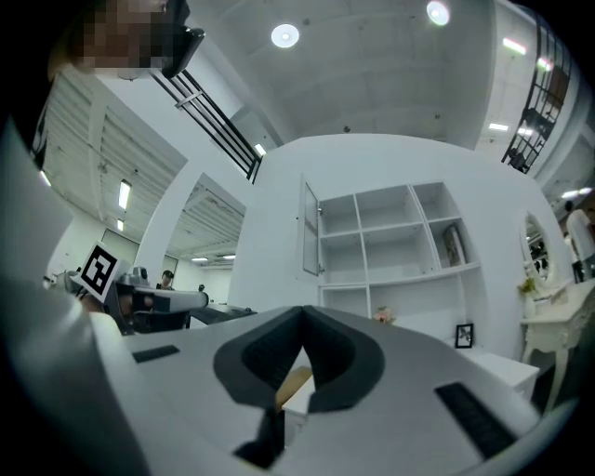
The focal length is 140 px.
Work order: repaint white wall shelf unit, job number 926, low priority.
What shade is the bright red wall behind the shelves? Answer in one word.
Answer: White
How far from the camera would you say the white shelf cabinet at pixel (391, 243) is? Roughly is fine. Write numbers in words.
Answer: ninety-five centimetres
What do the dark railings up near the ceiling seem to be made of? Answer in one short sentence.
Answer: They seem to be made of metal.
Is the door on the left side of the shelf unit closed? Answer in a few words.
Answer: No, it's open.
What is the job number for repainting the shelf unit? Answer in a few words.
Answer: Job number 926
how far between the white shelf cabinet at pixel (391, 243) and the surface at (307, 109)
Roughly is fine. Write numbers in words.
Answer: four hundred eighty-nine centimetres
